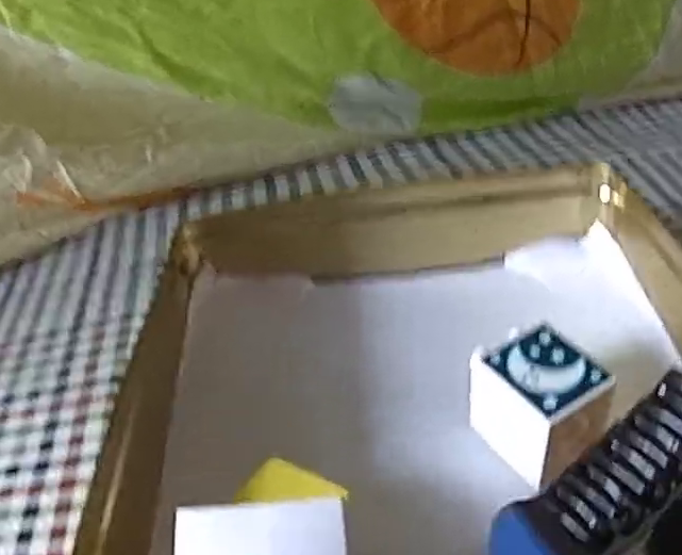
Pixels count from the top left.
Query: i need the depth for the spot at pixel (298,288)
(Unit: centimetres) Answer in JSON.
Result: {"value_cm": 29.0}
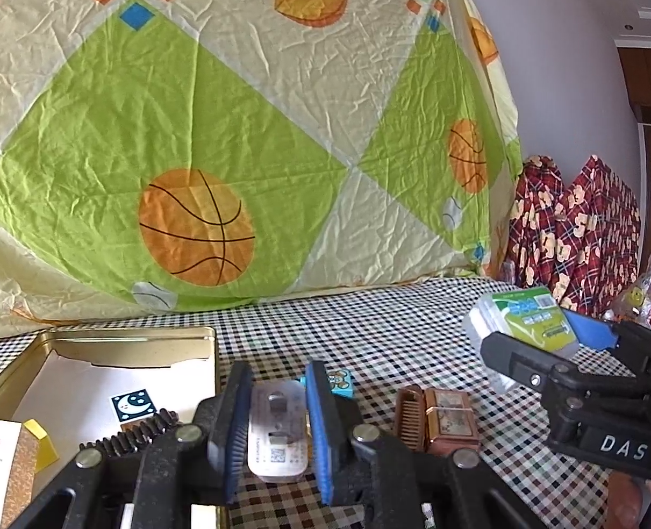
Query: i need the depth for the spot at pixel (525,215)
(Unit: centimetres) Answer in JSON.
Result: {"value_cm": 74.6}
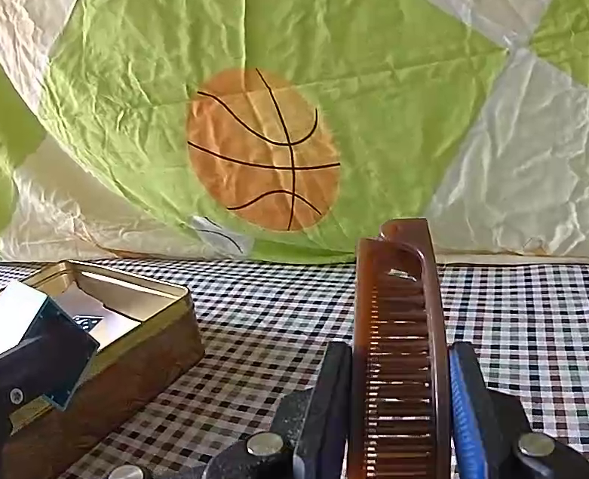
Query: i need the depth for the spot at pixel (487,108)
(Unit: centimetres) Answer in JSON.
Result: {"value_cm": 36.2}
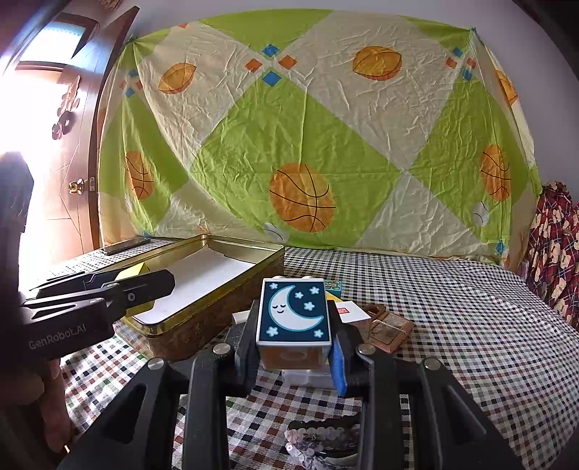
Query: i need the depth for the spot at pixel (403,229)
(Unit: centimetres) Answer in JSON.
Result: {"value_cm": 47.9}
